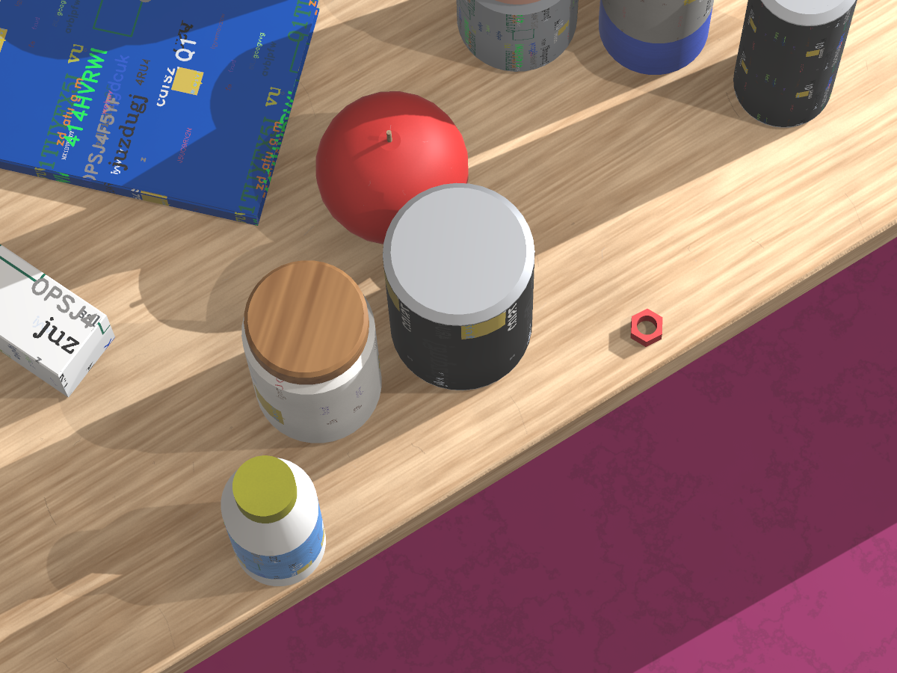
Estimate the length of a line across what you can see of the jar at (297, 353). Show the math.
True span: about 6.3 cm
Edges: (248, 362), (376, 341)
Apparent span = sqrt((376 - 248)^2 + (362 - 341)^2) = 130 px
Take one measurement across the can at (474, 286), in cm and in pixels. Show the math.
True span: about 7.2 cm
Edges: (386, 286), (533, 286)
Apparent span = 533 - 386 = 147 px
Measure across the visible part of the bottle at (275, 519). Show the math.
True span: about 4.5 cm
Edges: (229, 535), (318, 505)
Apparent span = sqrt((318 - 229)^2 + (535 - 505)^2) = 94 px
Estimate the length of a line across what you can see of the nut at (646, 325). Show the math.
True span: about 2.0 cm
Edges: (646, 309), (646, 346)
Apparent span = 346 - 309 = 37 px
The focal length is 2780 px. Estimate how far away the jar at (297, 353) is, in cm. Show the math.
Distance from the camera = focal length * true span / apparent span = 2780 * 6.3 / 130 = 134.7 cm
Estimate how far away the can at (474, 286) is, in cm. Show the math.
Distance from the camera = focal length * true span / apparent span = 2780 * 7.2 / 147 = 136.2 cm
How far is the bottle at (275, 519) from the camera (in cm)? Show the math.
Distance from the camera = focal length * true span / apparent span = 2780 * 4.5 / 94 = 133.1 cm
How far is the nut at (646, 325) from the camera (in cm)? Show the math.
Distance from the camera = focal length * true span / apparent span = 2780 * 2.0 / 37 = 150.3 cm
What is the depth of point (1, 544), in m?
1.419
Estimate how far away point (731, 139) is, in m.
1.486
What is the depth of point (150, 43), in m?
1.497
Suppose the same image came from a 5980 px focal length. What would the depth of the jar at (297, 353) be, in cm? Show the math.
Distance from the camera = focal length * true span / apparent span = 5980 * 6.3 / 130 = 289.8 cm
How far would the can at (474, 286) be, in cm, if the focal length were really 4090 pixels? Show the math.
Distance from the camera = focal length * true span / apparent span = 4090 * 7.2 / 147 = 200.3 cm
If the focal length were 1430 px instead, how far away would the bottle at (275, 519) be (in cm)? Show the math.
Distance from the camera = focal length * true span / apparent span = 1430 * 4.5 / 94 = 68.5 cm
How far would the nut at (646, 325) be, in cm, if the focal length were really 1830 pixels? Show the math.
Distance from the camera = focal length * true span / apparent span = 1830 * 2.0 / 37 = 98.9 cm
